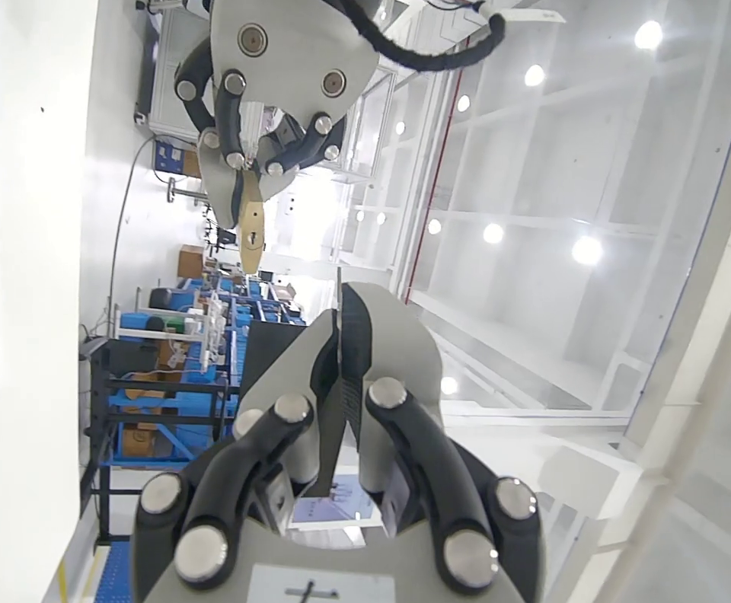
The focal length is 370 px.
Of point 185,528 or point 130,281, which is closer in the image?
point 185,528

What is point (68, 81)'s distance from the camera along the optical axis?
31.7 cm

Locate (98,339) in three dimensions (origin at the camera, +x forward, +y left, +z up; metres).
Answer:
(2.059, 1.633, -0.237)

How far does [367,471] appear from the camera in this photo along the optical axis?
9.0cm

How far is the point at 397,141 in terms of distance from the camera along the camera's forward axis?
5723mm

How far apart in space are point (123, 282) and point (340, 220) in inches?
142.08

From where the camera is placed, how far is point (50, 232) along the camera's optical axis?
1.080ft

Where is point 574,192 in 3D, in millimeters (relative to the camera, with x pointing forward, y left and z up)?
(3752, -2061, 1066)

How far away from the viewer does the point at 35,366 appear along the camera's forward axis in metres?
0.33

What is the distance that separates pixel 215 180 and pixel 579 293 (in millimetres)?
4003

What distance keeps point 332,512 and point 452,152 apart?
4.73 m

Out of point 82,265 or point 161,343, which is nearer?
point 82,265

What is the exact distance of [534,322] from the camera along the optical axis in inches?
158.29

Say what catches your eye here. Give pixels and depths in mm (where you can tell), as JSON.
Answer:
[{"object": "key", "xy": [337, 288]}, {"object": "keyhole", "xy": [253, 237], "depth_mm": 182}]

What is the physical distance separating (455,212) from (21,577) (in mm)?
5230

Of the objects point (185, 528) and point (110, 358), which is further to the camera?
point (110, 358)

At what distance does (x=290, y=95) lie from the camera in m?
0.16

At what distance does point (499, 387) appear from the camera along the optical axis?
13.594ft
